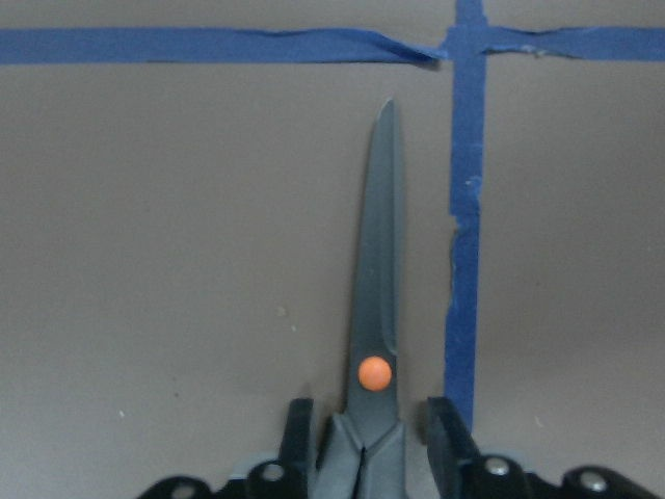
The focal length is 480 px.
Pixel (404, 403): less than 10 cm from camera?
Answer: no
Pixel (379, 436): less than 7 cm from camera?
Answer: no
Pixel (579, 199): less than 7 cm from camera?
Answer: no
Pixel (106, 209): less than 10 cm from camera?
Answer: no
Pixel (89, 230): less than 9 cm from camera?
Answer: no
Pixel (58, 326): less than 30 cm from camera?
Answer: yes
